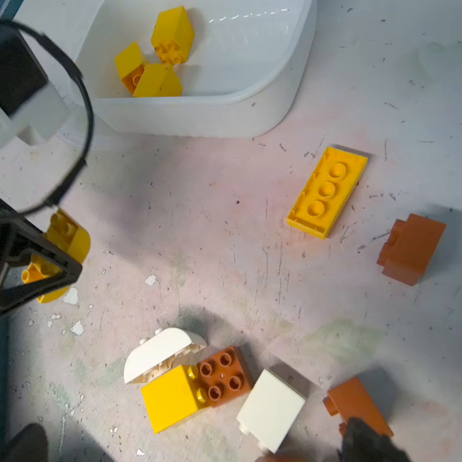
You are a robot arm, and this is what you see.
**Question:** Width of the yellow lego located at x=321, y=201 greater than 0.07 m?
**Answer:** no

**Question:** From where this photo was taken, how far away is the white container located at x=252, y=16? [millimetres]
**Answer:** 325 mm.

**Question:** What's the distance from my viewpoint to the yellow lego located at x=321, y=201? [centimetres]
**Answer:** Estimated at 23.7 cm.

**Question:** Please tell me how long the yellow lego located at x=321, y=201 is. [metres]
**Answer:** I'd put the yellow lego located at x=321, y=201 at 0.068 m.

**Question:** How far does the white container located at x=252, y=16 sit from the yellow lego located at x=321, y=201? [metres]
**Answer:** ~0.221 m

